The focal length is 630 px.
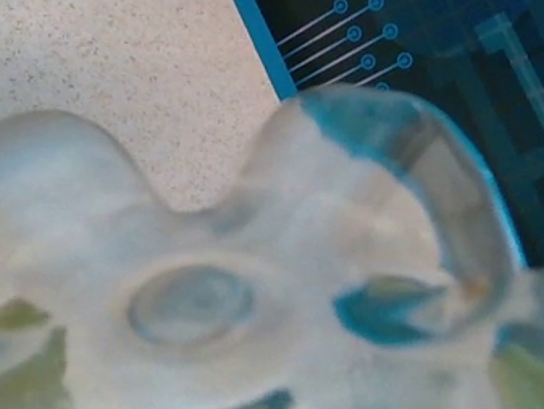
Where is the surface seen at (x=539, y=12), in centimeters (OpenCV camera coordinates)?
(26.4, -19.0, 62.6)

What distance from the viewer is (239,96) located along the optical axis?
656 mm

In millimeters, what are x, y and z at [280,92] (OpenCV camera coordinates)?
(9, -133, 742)

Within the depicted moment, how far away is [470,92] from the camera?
0.678 m

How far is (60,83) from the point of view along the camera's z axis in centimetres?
46.8

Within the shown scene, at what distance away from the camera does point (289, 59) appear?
0.772 metres

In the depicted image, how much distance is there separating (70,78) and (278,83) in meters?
0.319

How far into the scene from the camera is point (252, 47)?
712mm

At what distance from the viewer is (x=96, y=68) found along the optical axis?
0.503 metres

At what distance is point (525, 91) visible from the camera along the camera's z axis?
0.652 metres

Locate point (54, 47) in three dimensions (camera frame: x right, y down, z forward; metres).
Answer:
(-0.172, -0.124, 0.476)

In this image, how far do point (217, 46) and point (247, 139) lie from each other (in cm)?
10.8

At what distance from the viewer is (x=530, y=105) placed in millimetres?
653

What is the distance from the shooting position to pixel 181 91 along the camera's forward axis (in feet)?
1.911
